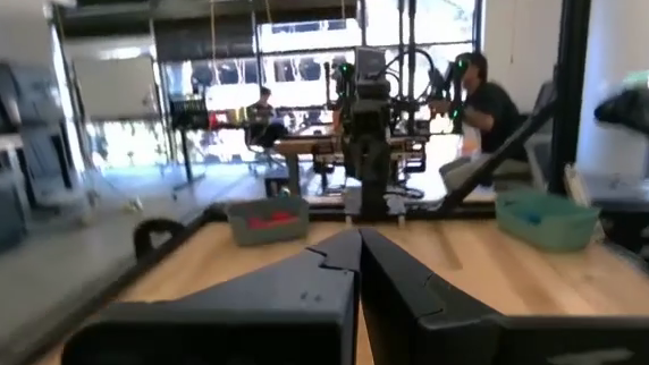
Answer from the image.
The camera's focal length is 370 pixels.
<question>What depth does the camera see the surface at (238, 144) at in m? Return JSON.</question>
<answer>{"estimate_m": 4.48}</answer>
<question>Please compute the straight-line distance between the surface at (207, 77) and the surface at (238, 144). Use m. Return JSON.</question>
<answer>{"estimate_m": 0.88}</answer>
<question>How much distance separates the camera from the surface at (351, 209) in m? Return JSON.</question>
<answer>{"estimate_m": 0.78}</answer>
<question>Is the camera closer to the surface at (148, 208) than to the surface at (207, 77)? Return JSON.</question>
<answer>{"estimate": true}</answer>
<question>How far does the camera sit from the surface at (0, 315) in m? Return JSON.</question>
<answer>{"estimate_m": 1.97}</answer>
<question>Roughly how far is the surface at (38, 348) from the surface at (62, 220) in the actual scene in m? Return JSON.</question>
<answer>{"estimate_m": 3.76}</answer>
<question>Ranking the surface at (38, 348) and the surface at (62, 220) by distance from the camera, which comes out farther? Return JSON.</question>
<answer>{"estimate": "surface at (62, 220)"}</answer>
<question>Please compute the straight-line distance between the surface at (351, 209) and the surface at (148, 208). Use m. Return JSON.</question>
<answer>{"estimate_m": 3.38}</answer>
